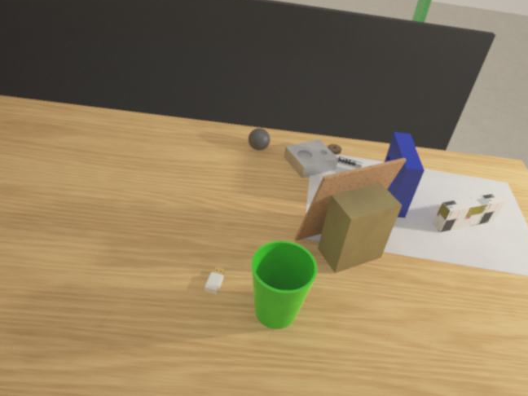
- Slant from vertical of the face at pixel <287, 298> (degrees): 8
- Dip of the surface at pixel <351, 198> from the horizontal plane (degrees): 0
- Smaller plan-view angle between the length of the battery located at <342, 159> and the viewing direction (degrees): 77
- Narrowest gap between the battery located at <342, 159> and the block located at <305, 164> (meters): 0.013
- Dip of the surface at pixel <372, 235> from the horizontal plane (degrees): 90
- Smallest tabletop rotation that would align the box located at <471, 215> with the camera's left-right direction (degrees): 18
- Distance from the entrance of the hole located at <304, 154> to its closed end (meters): 0.004
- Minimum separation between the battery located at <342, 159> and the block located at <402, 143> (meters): 0.036
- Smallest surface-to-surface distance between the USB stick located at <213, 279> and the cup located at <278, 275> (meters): 0.049
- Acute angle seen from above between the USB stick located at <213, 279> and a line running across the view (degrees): 75
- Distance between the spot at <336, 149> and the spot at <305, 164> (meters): 0.103
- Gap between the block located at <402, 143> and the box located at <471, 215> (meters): 0.044
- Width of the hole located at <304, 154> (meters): 0.026
